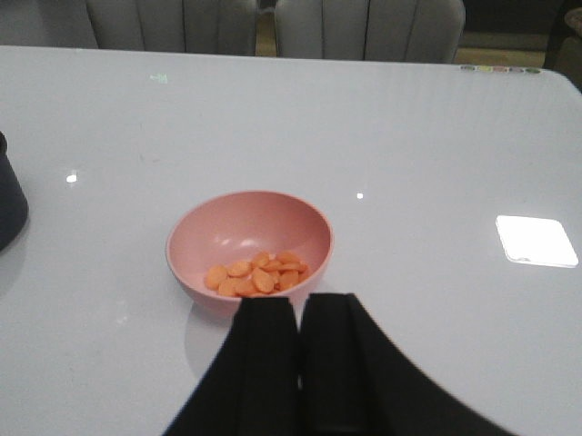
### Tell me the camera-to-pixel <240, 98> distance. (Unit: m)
0.715

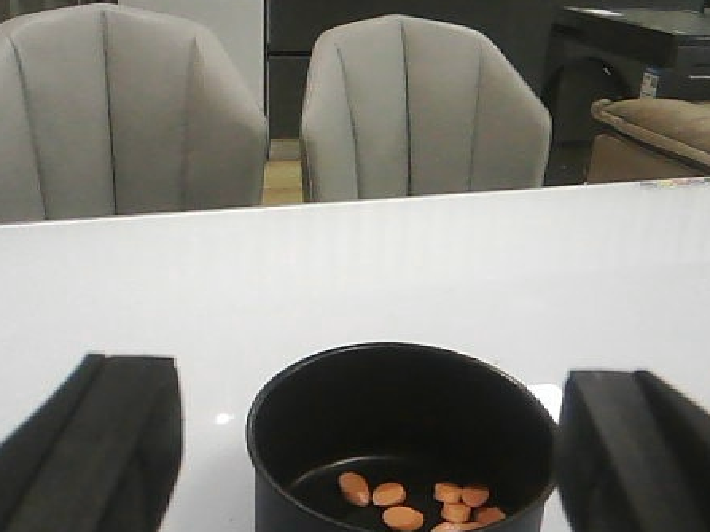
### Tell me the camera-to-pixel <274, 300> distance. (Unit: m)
0.736

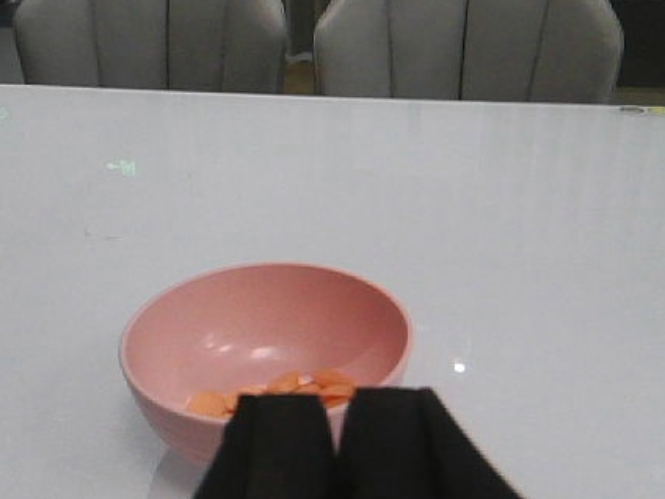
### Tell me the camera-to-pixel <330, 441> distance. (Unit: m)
0.100

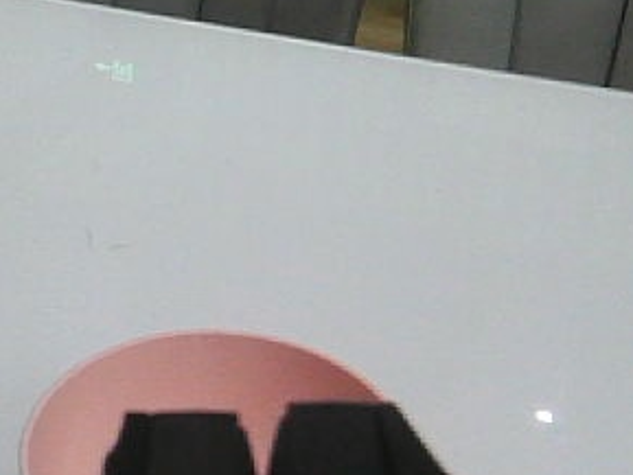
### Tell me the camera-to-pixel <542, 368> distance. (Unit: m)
0.535

